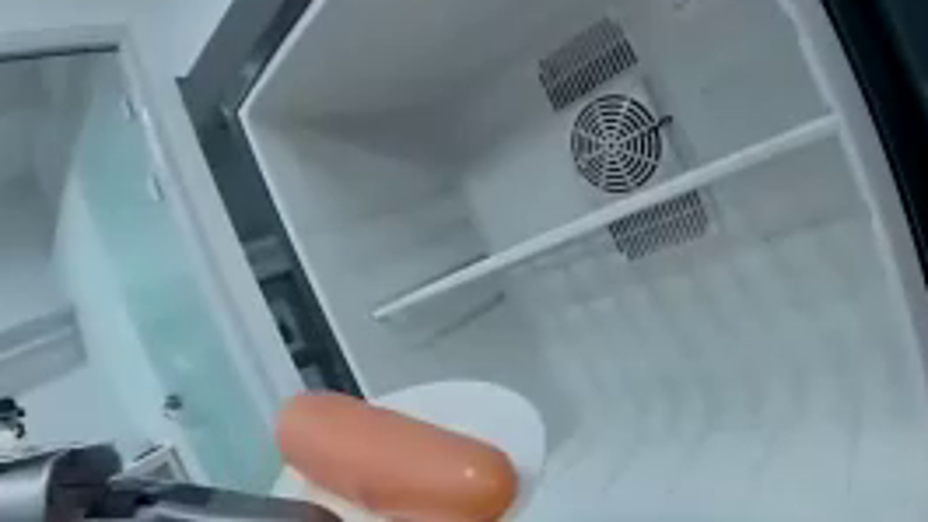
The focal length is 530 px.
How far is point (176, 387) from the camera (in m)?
2.11
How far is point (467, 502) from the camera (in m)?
0.17
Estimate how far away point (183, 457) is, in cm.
241.5
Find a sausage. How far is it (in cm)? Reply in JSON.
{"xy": [407, 471], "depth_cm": 18.3}
